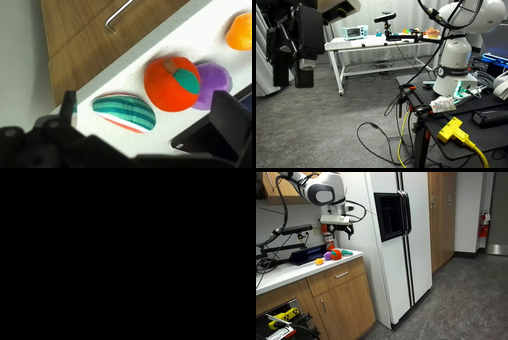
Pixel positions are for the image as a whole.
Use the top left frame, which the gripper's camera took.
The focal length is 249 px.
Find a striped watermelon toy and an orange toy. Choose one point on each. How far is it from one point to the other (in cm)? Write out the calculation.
Striped watermelon toy: at (124, 110), depth: about 38.4 cm
Orange toy: at (248, 31), depth: about 33.3 cm
Gap across the image: about 19.6 cm
Depth gap = 38.4 - 33.3 = 5.1 cm
Total distance = sqrt(gap across the image^2 + depth gap^2) = sqrt(19.6^2 + 5.1^2) = 20.3 cm
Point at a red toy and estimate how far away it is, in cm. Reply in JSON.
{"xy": [165, 86], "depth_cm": 34.2}
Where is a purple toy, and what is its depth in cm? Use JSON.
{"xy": [214, 83], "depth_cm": 37.0}
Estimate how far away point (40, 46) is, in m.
0.77
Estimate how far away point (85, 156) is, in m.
0.09
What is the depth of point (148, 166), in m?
0.09
